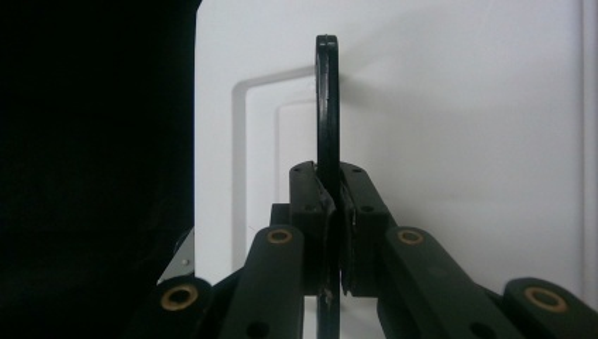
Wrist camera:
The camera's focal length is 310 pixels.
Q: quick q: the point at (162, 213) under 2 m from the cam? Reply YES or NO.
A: YES
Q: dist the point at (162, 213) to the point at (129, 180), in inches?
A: 6.9 in
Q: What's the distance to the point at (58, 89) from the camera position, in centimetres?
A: 84.7 cm
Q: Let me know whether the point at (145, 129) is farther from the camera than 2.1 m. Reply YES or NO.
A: NO
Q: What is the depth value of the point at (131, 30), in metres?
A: 0.903 m
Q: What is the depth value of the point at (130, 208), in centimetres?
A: 104.1 cm
